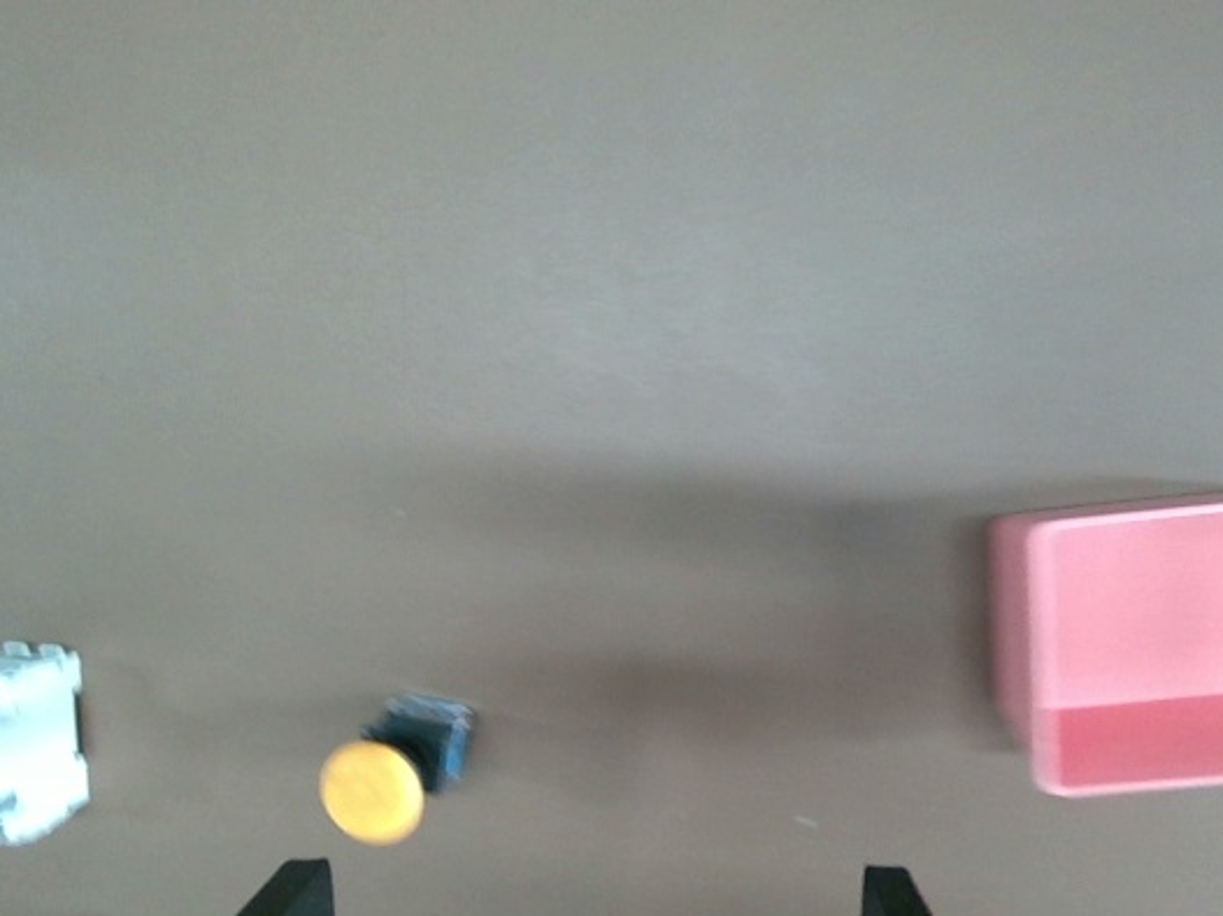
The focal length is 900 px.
Operator: To move the pink bin located at column 1200, row 640 away from the middle of the image, do I slide it left or right?
Robot: right
Operator: To set a cup down as far from the yellow cap located at column 368, row 779 as possible, which side of the image should it go on, left or right?
Robot: right
